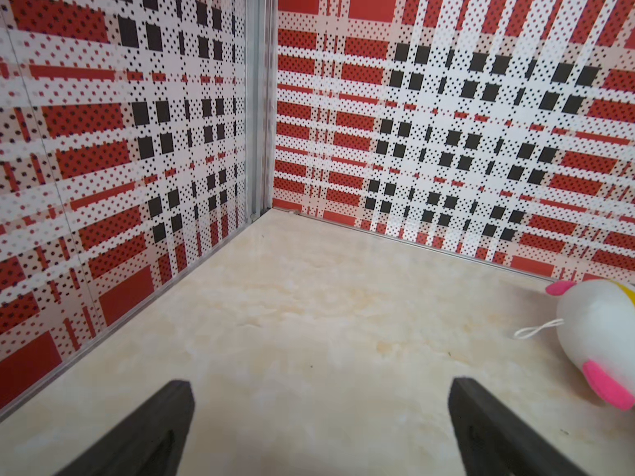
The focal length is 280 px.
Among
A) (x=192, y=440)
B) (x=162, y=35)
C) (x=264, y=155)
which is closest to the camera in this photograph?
(x=192, y=440)

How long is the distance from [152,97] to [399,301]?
1.205 feet

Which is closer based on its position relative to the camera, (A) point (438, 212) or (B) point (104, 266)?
(B) point (104, 266)

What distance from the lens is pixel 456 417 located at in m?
0.091

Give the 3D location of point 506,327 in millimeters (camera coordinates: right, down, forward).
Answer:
(231, 102, 337)

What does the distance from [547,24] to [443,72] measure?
0.129 metres

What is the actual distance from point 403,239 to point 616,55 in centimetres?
36.8

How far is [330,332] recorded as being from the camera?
0.297 meters

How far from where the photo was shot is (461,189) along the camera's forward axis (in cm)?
48.6

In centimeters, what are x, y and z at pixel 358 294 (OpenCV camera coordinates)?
(5.4, 6.8, 35.7)

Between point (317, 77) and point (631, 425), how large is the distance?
548 mm

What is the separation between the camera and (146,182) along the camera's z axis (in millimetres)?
325

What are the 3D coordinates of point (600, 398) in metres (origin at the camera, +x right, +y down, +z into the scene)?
(0.274, 0.146, 0.266)

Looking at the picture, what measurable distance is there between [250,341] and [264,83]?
391mm

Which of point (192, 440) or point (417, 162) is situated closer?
point (192, 440)

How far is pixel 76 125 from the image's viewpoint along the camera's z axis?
24.1cm

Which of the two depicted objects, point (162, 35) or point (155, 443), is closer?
point (155, 443)

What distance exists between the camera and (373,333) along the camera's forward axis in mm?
304

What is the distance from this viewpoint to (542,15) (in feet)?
1.181

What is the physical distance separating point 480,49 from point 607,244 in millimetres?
371

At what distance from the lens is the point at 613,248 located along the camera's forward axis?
0.459 metres

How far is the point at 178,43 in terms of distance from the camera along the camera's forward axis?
320mm

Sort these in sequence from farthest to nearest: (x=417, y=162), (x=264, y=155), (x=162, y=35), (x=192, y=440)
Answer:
(x=264, y=155), (x=417, y=162), (x=162, y=35), (x=192, y=440)
